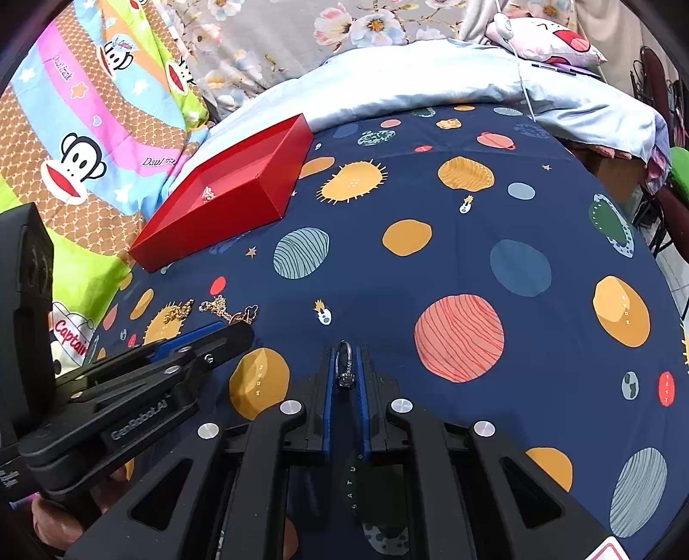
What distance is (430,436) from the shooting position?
6.4cm

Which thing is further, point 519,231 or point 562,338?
point 519,231

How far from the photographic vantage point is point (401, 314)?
14.2 cm

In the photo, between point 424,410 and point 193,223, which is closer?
point 424,410

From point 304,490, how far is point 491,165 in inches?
10.88

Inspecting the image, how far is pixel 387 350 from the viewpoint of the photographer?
0.13 meters

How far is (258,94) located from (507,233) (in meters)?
1.28

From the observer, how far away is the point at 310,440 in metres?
0.07

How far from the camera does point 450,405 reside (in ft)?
0.34

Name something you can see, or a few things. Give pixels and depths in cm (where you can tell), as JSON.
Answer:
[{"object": "cartoon blanket", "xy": [85, 129]}, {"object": "planet sheet", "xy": [431, 258], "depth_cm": 15.7}]

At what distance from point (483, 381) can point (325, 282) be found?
0.373 feet

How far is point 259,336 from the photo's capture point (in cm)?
16.8

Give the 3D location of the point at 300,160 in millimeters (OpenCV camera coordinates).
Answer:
(-58, -165, 308)

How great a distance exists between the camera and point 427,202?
0.19 m

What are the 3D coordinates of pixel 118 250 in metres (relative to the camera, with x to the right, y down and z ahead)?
(-0.433, -0.075, 0.367)

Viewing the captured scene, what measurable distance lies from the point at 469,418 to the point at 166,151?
0.83 m

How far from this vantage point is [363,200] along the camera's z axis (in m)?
0.22

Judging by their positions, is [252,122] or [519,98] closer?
[519,98]
